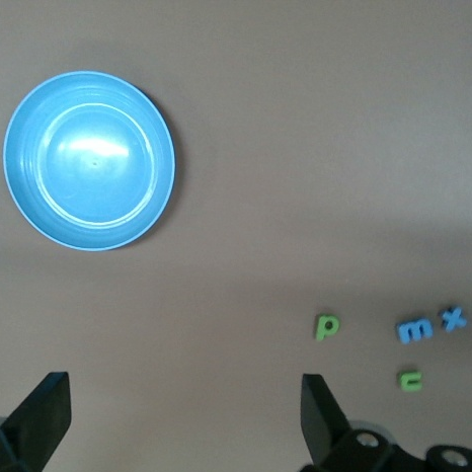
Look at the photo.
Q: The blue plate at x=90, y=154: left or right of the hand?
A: left
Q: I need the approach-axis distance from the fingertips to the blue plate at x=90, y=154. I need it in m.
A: 0.306
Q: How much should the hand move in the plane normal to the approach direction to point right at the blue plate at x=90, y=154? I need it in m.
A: left: 0.129 and up: 0.144
